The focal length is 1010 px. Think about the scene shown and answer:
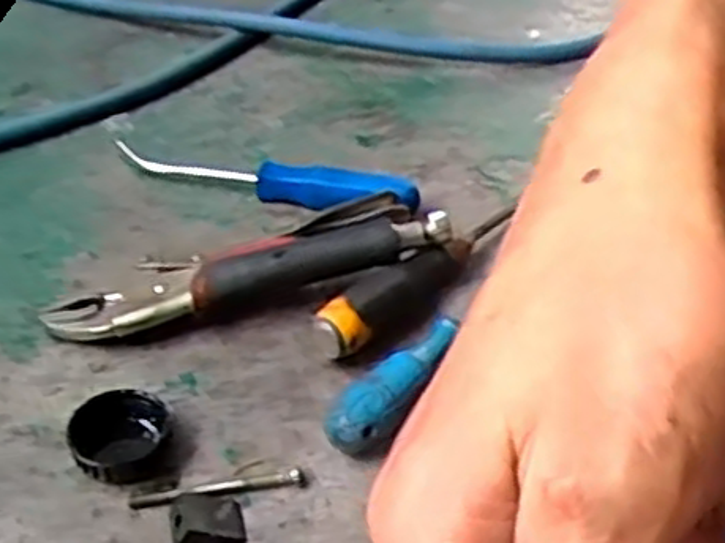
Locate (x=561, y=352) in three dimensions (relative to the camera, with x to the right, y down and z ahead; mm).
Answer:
(35, 14, 175)

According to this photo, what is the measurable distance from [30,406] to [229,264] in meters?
0.120

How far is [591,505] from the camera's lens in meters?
0.159

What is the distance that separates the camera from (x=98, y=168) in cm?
65.0

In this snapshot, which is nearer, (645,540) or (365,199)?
(645,540)

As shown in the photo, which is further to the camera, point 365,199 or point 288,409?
point 365,199

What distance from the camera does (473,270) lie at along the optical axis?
22.59 inches

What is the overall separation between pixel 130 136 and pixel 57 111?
55 millimetres

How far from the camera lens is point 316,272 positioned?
1.774 ft

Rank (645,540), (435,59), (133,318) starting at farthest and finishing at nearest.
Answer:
(435,59) → (133,318) → (645,540)

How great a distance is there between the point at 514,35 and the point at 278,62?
19.4 cm

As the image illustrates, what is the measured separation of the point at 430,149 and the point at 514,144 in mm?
61

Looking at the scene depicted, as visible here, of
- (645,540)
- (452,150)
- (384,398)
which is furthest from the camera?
(452,150)

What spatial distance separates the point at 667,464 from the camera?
160mm

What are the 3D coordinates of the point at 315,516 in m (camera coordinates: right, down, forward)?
(-0.021, 0.109, 0.451)

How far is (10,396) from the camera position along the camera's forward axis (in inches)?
19.56

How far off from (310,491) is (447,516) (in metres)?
0.292

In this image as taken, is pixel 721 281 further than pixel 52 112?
No

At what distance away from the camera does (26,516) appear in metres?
0.444

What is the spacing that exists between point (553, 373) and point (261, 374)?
1.154ft

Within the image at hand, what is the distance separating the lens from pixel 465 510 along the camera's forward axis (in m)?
0.173

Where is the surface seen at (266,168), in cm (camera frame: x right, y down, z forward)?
(-5.9, -6.4, 62.2)

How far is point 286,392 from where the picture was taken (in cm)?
50.4
